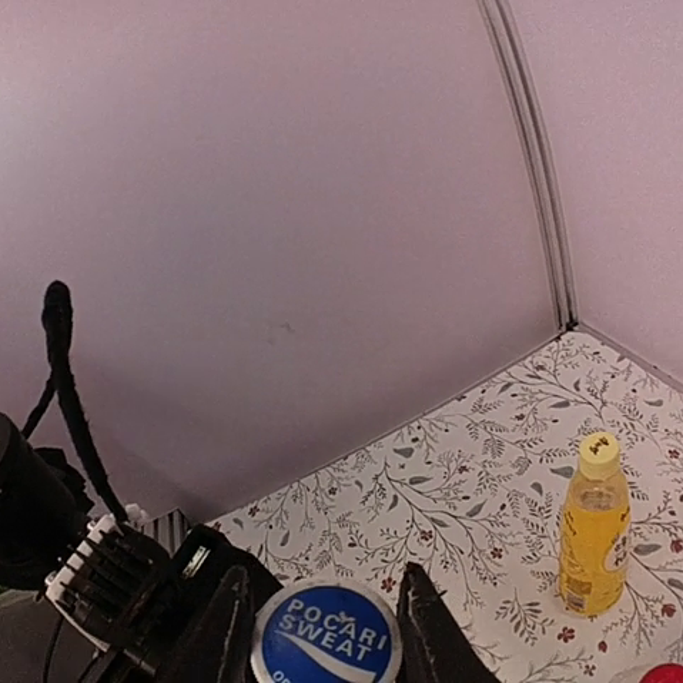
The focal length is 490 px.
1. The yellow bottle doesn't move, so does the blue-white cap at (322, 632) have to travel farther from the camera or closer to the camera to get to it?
farther
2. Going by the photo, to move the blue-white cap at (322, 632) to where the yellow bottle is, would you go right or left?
right
